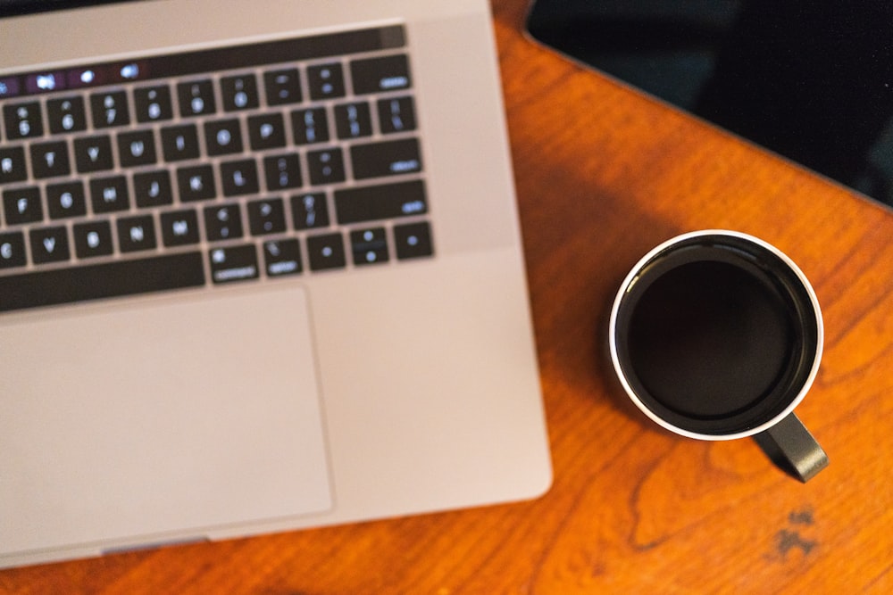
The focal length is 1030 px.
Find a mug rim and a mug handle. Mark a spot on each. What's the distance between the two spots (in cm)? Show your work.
Mug rim: pixel (626, 290), depth ≈ 41.6 cm
Mug handle: pixel (793, 448), depth ≈ 41.8 cm
Gap across the image ≈ 9.3 cm
Depth gap = 41.8 - 41.6 = 0.2 cm
Distance = sqrt(gap across the image^2 + depth gap^2) = sqrt(9.3^2 + 0.2^2) = 9.3 cm
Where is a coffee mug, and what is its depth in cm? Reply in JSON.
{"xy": [721, 343], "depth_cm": 42.6}
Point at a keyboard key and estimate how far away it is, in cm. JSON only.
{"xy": [380, 202], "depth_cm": 44.1}
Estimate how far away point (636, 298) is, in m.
0.420
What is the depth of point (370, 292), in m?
0.442
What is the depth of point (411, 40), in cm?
44.4
